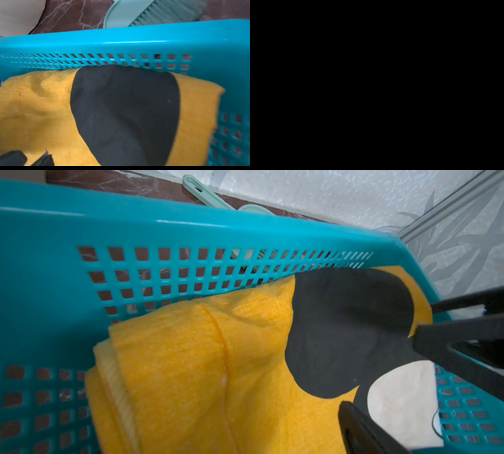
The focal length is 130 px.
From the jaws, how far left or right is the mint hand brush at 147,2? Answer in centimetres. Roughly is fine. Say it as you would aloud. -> five centimetres to the right
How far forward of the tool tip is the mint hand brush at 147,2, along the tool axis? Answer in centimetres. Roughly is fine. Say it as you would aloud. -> eighteen centimetres
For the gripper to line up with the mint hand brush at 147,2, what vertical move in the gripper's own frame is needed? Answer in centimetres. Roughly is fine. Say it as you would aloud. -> ten centimetres up
